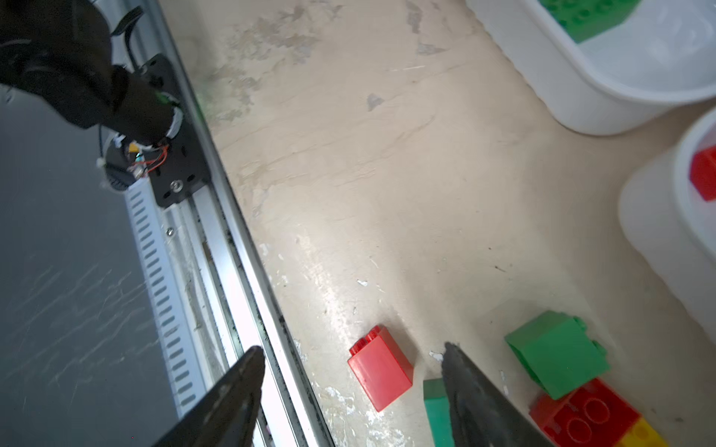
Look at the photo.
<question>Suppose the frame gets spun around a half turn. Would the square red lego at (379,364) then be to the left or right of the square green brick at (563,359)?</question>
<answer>Right</answer>
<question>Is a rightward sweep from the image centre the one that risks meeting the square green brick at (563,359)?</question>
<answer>Yes</answer>
